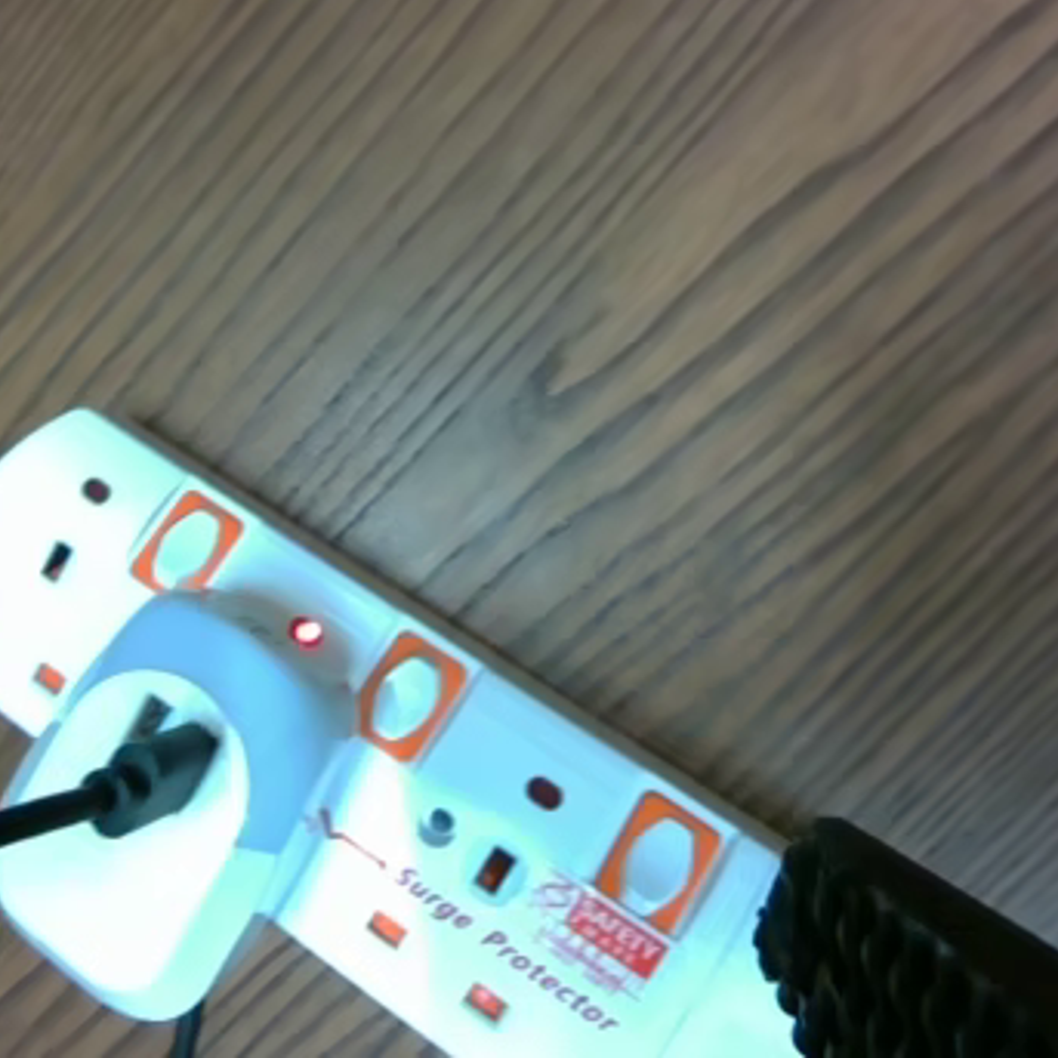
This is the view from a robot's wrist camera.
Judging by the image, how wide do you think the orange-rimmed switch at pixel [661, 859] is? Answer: ~0.016 m
